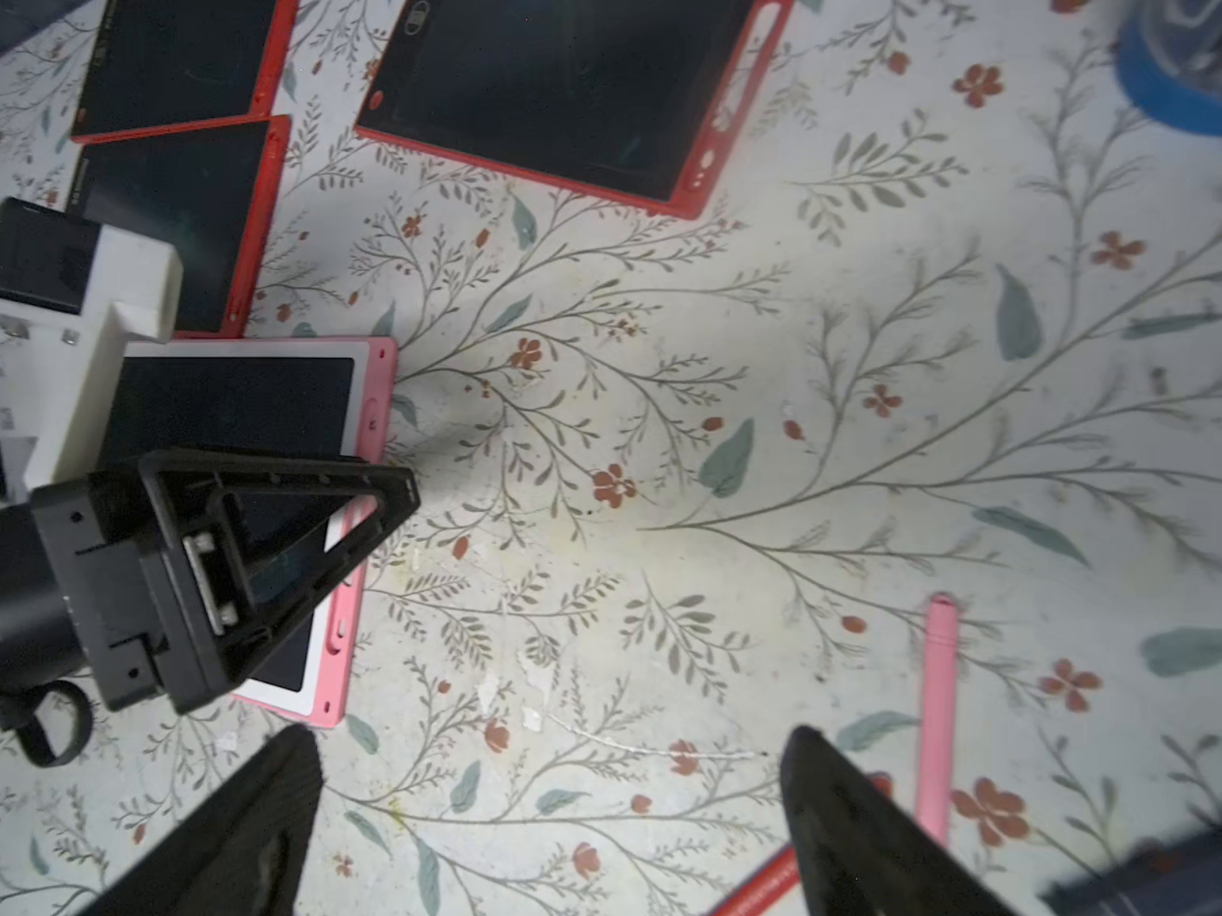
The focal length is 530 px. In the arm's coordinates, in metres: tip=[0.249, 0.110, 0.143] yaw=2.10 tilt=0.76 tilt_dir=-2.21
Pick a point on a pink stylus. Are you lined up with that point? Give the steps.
Pink stylus: pixel (938, 704)
Where the gripper would land if lowered straight down: (670, 660)
Offset right in the image: about 0.091 m
Offset up in the image: about -0.008 m
Image right, in the arm's axes = (cos(yaw), sin(yaw)) = (cos(2.10), sin(2.10)) = (-0.505, 0.863)
Image up, in the arm's axes = (-sin(yaw), cos(yaw)) = (-0.863, -0.505)
Move = offset right * image right + offset up * image up = 0.091 * (-0.505, 0.863) + (-0.008) * (-0.863, -0.505) = (-0.039, 0.083) m
New position = tip + move = (0.249, 0.110) + (-0.039, 0.083) = (0.210, 0.193) m
Length of the move = sqrt((-0.039)^2 + 0.083^2) = 0.092 m
Lined up (within 0.02 m)? 0.092 >= 0.02, so no
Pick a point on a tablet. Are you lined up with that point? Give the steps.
Tablet: pixel (563, 86)
Where the gripper would land if lowered straight down: (670, 660)
Offset right in the image: about -0.042 m
Offset up in the image: about 0.261 m
Image right, in the arm's axes = (cos(yaw), sin(yaw)) = (cos(2.10), sin(2.10)) = (-0.505, 0.863)
Image up, in the arm's axes = (-sin(yaw), cos(yaw)) = (-0.863, -0.505)
Move = offset right * image right + offset up * image up = -0.042 * (-0.505, 0.863) + 0.261 * (-0.863, -0.505) = (-0.204, -0.168) m
New position = tip + move = (0.249, 0.110) + (-0.204, -0.168) = (0.045, -0.058) m
Length of the move = sqrt((-0.204)^2 + (-0.168)^2) = 0.264 m
Lined up (within 0.02 m)? 0.264 >= 0.02, so no
